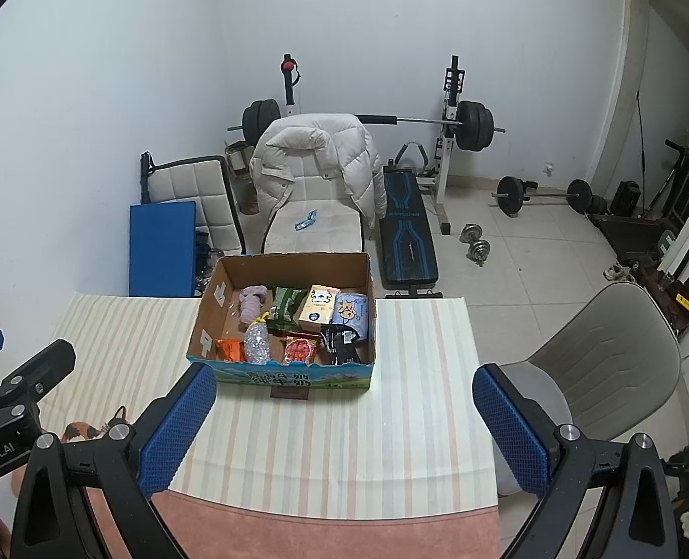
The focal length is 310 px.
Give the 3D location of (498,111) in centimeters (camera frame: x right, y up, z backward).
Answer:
(105.3, 114.2, -170.0)

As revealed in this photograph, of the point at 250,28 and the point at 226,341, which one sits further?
the point at 250,28

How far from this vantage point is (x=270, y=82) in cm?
164.1

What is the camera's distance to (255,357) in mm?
537

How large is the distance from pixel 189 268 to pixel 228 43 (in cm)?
149.1

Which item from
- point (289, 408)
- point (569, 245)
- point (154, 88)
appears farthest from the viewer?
point (569, 245)

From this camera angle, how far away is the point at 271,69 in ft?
5.171

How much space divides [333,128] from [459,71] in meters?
0.834

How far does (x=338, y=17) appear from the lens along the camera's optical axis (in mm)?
1336

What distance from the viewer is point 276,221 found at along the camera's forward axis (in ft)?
4.323

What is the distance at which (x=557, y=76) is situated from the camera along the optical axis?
1.407 metres

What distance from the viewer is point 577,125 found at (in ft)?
5.378

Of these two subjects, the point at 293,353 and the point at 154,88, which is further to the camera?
the point at 154,88

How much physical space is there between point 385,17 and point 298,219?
1352 millimetres

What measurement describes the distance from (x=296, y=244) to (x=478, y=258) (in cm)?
102.9

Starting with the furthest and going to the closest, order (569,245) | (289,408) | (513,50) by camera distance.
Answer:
(569,245), (513,50), (289,408)

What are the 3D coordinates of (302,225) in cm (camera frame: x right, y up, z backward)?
(-17.8, 22.6, -129.6)

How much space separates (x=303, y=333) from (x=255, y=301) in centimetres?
12.8

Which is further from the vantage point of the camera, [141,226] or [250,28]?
[250,28]

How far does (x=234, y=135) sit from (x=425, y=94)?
1.247 metres

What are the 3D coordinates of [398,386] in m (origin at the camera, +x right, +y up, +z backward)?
(0.098, -0.195, -0.539)

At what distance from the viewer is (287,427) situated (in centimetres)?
49.5

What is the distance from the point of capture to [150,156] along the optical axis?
0.998 meters
